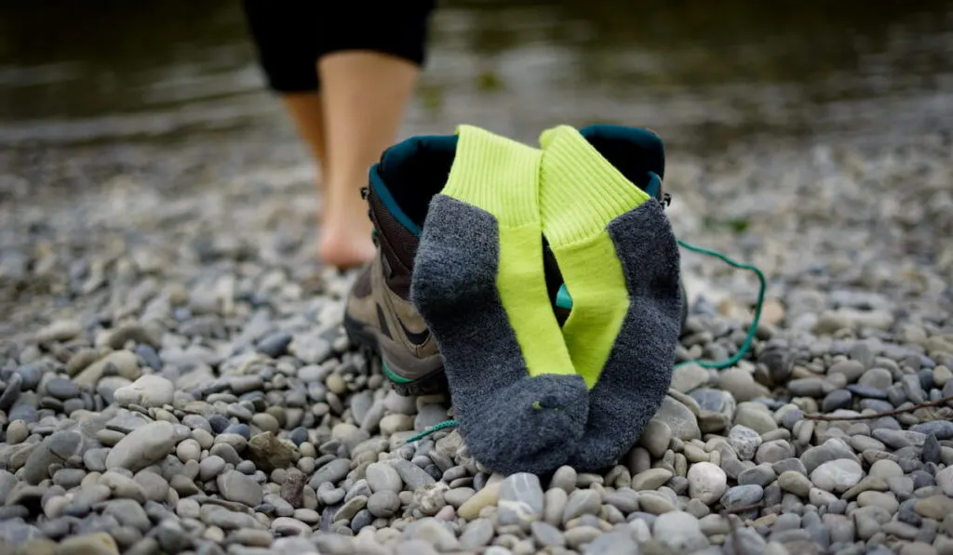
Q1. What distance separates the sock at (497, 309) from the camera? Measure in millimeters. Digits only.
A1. 790

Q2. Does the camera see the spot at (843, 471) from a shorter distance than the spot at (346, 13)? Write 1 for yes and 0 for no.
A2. 1

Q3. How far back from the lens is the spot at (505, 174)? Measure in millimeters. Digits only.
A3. 860

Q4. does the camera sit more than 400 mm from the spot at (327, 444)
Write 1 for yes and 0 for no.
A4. 1

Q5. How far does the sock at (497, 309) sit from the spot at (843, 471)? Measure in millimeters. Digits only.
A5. 272

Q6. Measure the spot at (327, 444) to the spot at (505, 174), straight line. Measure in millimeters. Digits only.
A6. 262

